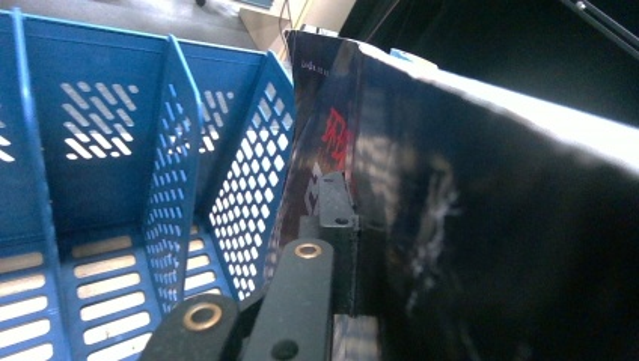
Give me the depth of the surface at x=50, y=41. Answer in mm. 206mm.
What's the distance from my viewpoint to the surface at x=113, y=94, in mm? 253mm.
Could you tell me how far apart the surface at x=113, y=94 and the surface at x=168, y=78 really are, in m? 0.05m.
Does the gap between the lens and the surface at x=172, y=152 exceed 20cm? Yes.
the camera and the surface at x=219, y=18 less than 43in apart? No.
